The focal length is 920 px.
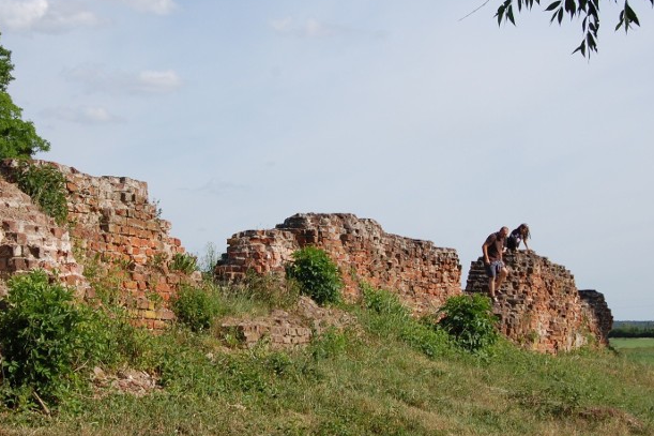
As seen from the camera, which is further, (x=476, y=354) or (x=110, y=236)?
(x=476, y=354)

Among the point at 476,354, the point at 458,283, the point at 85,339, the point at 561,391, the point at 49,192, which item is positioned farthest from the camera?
the point at 458,283

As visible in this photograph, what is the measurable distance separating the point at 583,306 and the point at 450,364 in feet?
39.9

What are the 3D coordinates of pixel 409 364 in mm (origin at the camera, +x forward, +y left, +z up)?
(12797, -1130, -2011)

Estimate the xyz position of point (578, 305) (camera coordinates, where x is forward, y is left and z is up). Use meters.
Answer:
(24.42, -6.58, -2.29)

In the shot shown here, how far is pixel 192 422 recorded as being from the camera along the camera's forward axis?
25.9 feet

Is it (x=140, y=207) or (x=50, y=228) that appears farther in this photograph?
(x=140, y=207)

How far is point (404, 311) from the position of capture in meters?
16.3

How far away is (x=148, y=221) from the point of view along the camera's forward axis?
11372 mm

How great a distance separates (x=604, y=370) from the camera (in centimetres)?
1799

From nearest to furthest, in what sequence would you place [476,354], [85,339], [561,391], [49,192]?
[85,339], [49,192], [561,391], [476,354]

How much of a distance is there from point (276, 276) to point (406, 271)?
15.7ft

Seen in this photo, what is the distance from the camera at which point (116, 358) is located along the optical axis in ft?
29.0

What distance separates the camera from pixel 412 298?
710 inches

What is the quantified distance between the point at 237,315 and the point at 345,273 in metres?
4.43

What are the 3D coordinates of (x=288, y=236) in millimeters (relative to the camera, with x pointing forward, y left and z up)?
(15286, 637, -300)

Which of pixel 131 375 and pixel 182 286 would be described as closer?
pixel 131 375

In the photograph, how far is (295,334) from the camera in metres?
12.2

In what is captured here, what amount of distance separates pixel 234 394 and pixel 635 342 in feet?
188

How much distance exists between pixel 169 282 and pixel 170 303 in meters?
0.27

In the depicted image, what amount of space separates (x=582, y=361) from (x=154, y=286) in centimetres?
1087

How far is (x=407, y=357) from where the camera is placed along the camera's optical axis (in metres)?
13.3

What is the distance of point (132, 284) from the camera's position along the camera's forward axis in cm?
1063
